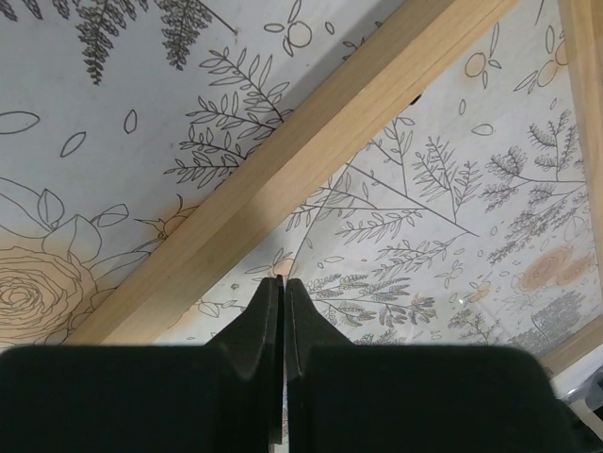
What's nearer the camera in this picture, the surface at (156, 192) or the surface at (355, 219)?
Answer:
surface at (156, 192)
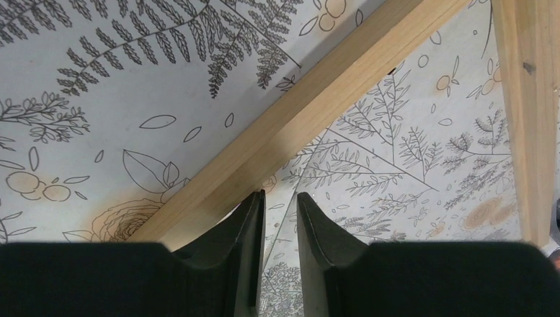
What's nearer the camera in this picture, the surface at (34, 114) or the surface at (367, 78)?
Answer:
surface at (34, 114)
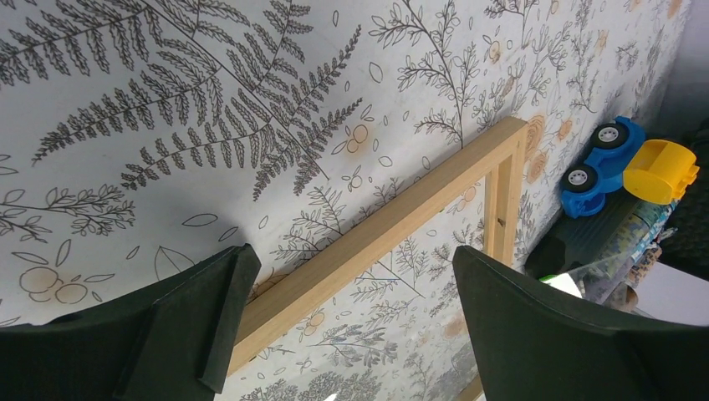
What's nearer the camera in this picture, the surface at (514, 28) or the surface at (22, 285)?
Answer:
surface at (22, 285)
